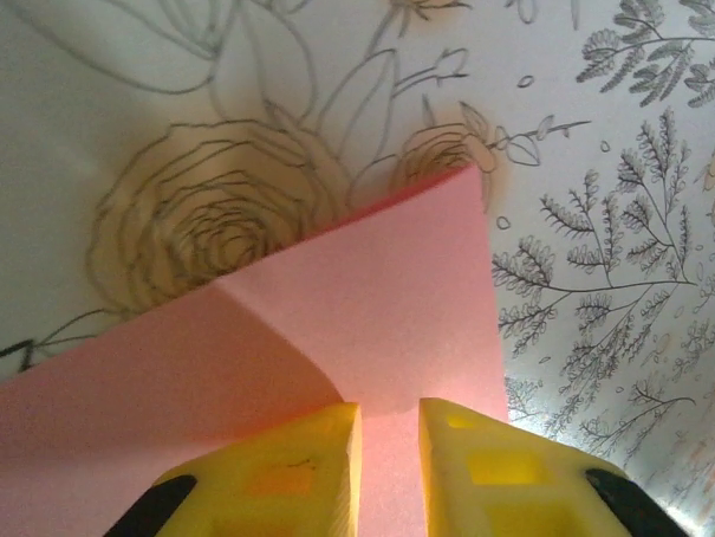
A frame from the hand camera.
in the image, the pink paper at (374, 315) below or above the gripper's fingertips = Above.
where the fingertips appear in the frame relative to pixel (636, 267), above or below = Below.
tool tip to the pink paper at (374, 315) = 0.9 in.
